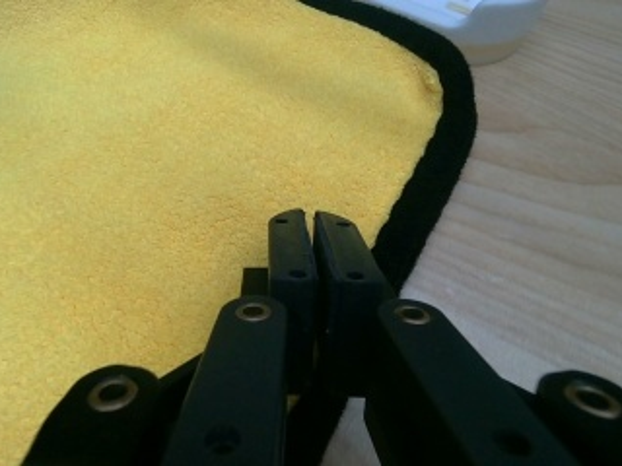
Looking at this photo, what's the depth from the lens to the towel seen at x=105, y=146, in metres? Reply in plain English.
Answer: Maybe 0.111 meters.
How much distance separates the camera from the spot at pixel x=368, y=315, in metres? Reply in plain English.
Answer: Depth: 0.072 meters.
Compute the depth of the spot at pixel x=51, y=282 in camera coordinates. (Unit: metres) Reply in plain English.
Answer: The depth is 0.088 meters.
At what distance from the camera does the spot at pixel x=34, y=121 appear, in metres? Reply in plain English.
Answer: I'd say 0.113 meters.
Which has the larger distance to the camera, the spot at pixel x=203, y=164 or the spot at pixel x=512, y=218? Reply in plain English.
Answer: The farther one is the spot at pixel x=512, y=218.
